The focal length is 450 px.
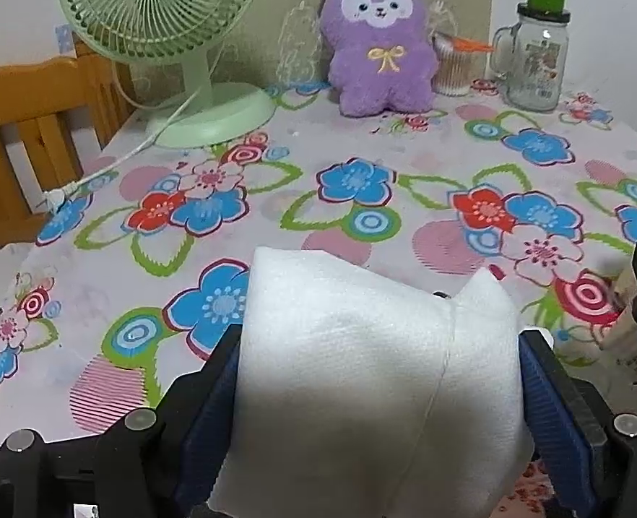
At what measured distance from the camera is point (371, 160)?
444 millimetres

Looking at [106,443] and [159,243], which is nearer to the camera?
[106,443]

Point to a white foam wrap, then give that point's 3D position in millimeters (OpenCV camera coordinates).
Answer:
(368, 383), at (11, 29, 99)

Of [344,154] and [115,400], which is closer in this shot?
[115,400]

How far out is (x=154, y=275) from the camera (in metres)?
0.34

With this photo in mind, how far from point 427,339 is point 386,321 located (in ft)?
0.03

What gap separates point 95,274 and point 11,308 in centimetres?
8.7

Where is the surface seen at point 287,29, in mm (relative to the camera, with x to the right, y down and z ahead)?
(-53, -330, 586)

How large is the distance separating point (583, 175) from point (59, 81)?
730mm

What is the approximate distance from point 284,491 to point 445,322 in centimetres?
5.8

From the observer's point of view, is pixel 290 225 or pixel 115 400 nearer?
pixel 115 400

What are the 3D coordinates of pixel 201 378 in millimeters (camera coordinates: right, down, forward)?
(-27, 27, 95)

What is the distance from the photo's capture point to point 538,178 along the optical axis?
1.301ft

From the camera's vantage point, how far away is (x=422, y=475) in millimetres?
100

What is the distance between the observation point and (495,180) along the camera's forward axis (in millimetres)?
400

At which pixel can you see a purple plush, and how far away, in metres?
[380, 46], 0.486 metres

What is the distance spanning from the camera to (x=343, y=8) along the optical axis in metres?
0.49

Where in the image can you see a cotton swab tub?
(452, 68)

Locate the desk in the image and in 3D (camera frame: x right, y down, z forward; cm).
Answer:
(303, 232), at (-1.2, -2.2, 36.4)

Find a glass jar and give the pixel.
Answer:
(534, 58)

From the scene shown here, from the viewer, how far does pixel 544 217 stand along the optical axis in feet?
1.15

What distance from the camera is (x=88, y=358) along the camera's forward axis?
10.90 inches
